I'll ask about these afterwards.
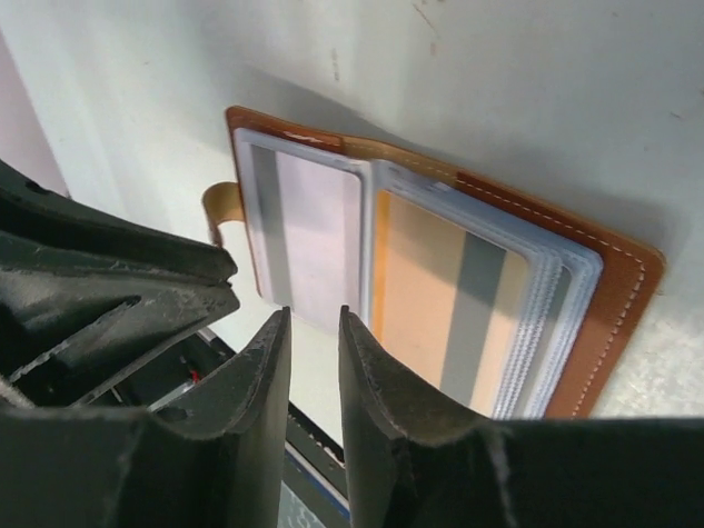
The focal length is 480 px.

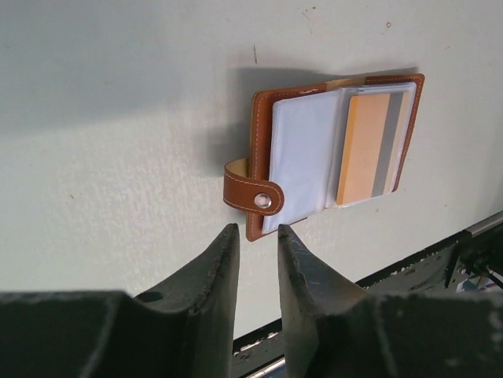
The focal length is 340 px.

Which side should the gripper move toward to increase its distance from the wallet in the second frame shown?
Left.
